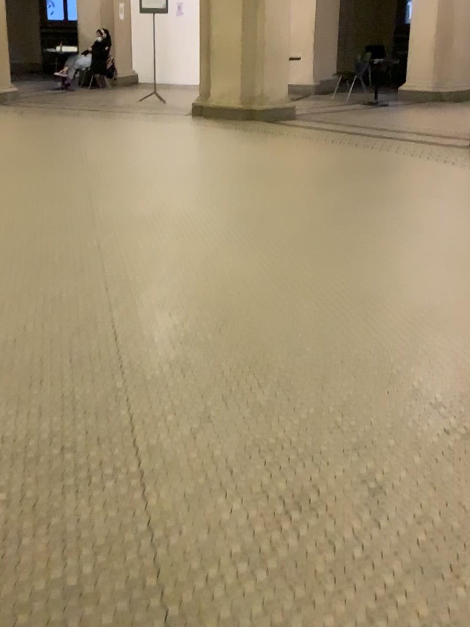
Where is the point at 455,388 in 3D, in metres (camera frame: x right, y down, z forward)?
(0.85, 0.29, 3.25)

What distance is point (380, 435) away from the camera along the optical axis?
289 centimetres

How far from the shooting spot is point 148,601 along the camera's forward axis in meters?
2.08

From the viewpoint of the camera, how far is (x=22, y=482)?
258 cm

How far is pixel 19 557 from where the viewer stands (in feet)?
7.34

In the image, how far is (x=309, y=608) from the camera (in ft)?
6.75

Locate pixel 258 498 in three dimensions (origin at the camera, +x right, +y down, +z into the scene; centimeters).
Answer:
(7, 55, 252)

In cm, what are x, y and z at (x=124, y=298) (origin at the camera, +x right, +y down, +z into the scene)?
(-55, -8, 416)

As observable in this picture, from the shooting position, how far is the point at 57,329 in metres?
3.77

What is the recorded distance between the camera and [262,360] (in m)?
3.47

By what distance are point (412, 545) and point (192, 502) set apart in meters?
0.64

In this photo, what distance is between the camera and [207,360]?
346 centimetres

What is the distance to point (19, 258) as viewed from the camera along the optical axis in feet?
15.5
